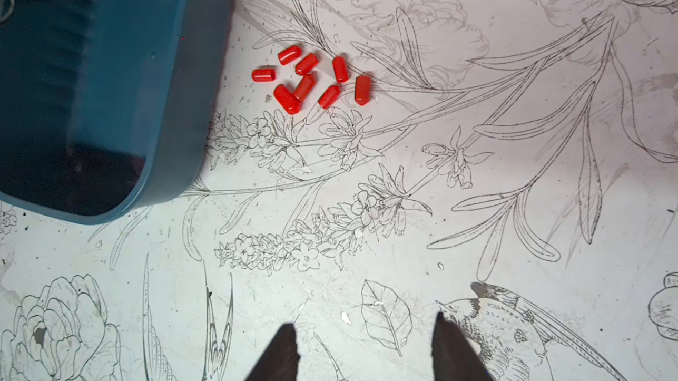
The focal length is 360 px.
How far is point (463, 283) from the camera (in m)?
0.236
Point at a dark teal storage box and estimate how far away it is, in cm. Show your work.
Pixel: (103, 65)
Edge pixels: (15, 14), (222, 57)
Size in the image = sqrt((222 - 15)^2 + (57 - 14)^2) = 211 px
Real size: about 17.2 cm
Depth = focal length * real size / size in the image = 360 * 17.2 / 211 = 29.3 cm
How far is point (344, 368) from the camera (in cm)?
24.9
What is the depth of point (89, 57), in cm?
32.6
